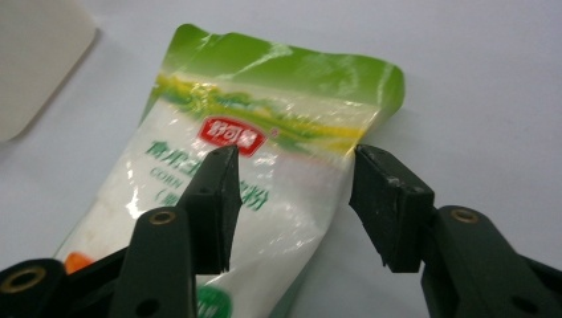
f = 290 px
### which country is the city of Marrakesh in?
Morocco

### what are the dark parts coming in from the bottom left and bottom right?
Those are the black gripper's fingers.

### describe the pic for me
A black two-finger gripper is positioned over a white and green plastic food packet lying on a white surface, with part of a pale object at the top left.

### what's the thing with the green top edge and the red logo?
a plastic food packet

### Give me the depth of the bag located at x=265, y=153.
Around 152 millimeters.

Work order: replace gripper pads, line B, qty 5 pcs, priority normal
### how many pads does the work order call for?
5 pcs

